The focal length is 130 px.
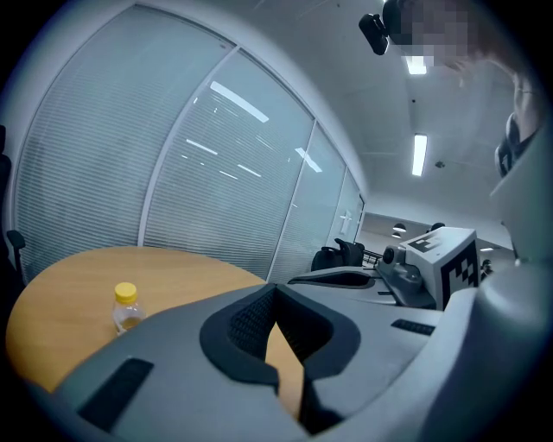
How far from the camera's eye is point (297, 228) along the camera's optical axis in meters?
1.496

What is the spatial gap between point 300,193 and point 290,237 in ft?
1.644

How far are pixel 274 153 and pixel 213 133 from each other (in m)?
0.527

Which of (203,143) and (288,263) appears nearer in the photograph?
(203,143)

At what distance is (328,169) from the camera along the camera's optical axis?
5.522ft

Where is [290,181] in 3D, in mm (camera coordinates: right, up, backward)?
(140, 394, -1268)

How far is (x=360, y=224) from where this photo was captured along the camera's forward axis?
11.212ft

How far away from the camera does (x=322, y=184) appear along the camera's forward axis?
1653 millimetres

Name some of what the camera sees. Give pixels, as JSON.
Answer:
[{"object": "bottle", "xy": [126, 308]}]

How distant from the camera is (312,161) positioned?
1418 mm

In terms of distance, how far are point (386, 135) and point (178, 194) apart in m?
3.645

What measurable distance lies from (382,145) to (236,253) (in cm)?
365.3

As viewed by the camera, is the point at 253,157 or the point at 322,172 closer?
the point at 253,157

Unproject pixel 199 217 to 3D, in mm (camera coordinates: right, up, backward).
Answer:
(-520, 20, -801)

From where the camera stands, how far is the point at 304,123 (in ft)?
4.002

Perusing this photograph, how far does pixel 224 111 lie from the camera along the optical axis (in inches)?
28.30

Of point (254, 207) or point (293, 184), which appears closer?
point (254, 207)

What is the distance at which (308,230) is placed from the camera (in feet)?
5.454
